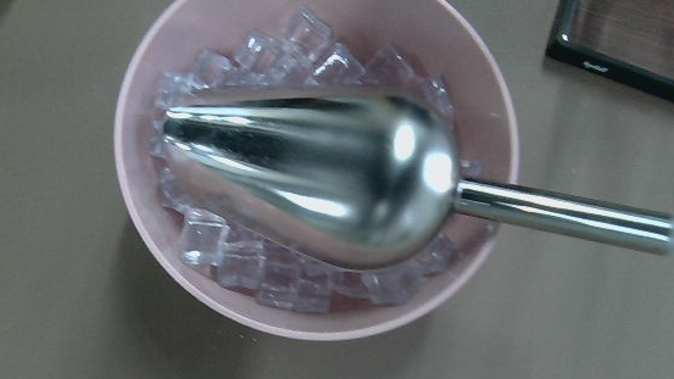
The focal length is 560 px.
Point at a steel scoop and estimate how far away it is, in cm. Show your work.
Pixel: (347, 179)
Edge pixels: (420, 104), (420, 249)
Size in the image = 249 - 104 = 145 px
Physical size ≈ 6.8 cm
Distance from the camera = focal length · physical size / size in the image = 560 · 6.8 / 145 = 26.3 cm
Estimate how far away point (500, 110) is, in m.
0.290
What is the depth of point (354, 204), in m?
0.261
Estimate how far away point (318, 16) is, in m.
0.323
